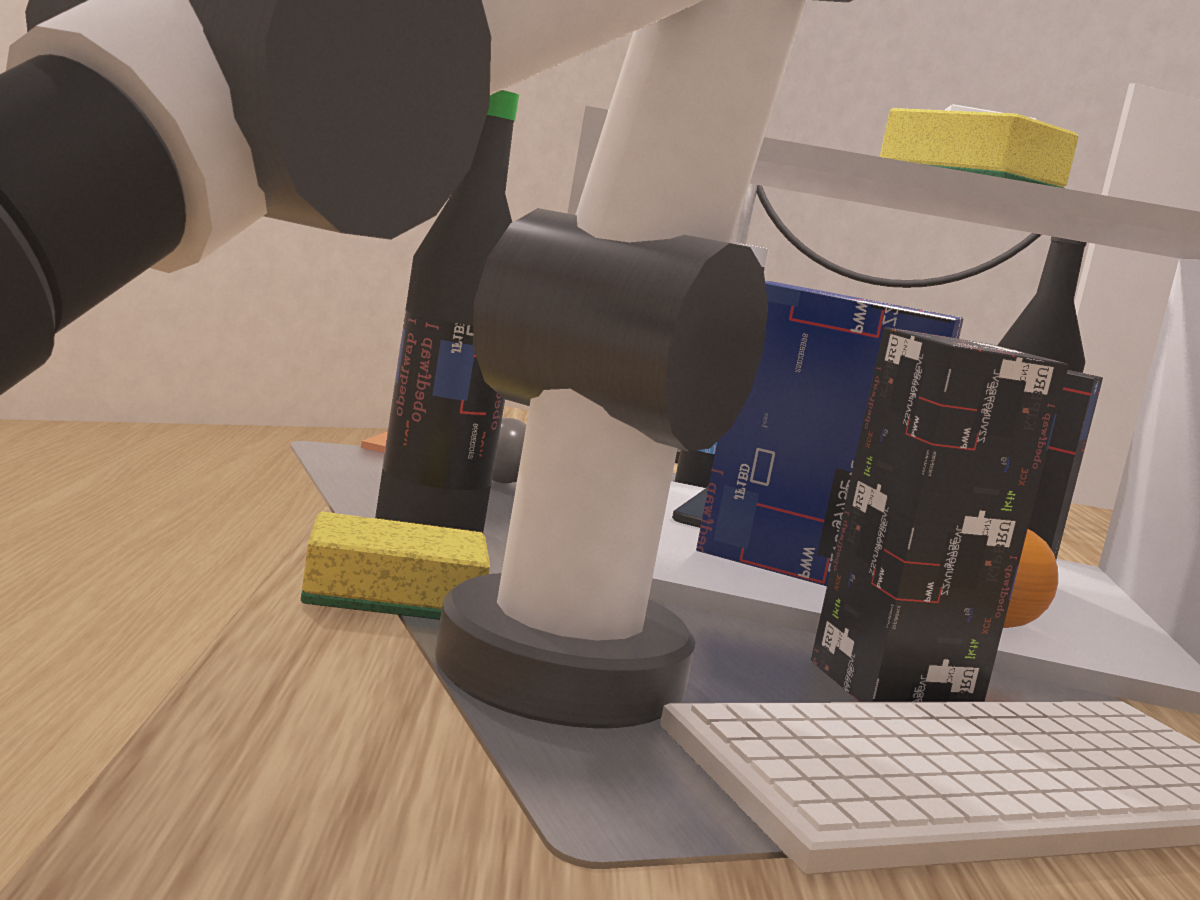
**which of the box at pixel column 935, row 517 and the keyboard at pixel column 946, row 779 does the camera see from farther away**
the box

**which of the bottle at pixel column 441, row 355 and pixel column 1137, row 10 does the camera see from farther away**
pixel column 1137, row 10

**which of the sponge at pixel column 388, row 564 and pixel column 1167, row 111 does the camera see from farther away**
pixel column 1167, row 111

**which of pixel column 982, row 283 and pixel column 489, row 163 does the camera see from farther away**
pixel column 982, row 283

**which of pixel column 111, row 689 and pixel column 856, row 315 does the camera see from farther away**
pixel column 111, row 689

